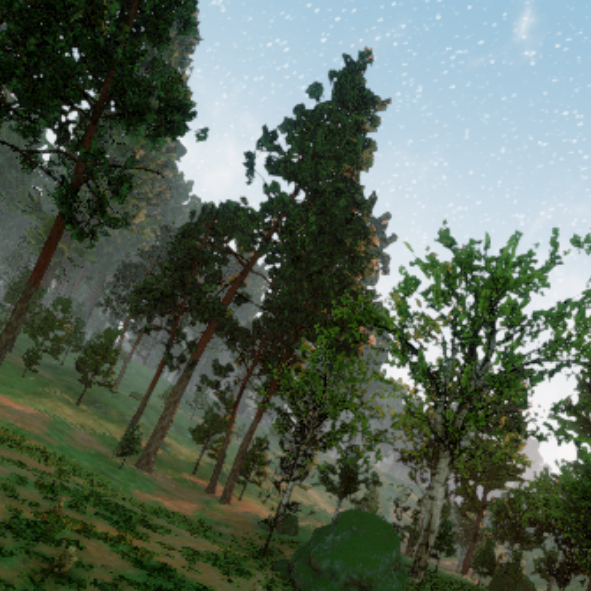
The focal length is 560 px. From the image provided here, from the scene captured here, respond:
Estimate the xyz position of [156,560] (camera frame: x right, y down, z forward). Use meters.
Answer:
(-5.19, 9.90, 19.64)

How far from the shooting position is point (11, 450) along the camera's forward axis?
1248 inches

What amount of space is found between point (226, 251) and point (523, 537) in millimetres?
36587

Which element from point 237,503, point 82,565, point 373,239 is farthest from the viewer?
point 373,239

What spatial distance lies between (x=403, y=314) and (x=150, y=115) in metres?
19.4

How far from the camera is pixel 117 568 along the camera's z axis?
54.7 feet

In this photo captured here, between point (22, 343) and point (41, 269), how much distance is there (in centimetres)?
4251

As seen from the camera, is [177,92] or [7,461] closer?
[7,461]

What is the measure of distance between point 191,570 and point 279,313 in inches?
1316

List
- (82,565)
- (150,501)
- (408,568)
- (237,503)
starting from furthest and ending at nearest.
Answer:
(237,503) → (150,501) → (408,568) → (82,565)

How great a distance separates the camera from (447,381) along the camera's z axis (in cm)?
3544

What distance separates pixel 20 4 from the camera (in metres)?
31.8

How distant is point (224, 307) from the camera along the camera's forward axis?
166ft

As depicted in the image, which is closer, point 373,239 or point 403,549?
point 373,239

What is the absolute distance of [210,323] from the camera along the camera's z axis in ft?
167

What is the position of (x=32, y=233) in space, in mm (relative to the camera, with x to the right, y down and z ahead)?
(-35705, -7698, 78244)

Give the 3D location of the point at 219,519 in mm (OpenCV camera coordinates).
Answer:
(-5466, 16240, 38470)

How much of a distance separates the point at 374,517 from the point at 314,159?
31.6 metres

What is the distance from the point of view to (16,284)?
72.0 m

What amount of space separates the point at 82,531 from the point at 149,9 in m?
33.2

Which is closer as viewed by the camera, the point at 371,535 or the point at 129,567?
the point at 129,567

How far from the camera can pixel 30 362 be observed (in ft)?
179

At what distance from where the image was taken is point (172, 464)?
173 feet
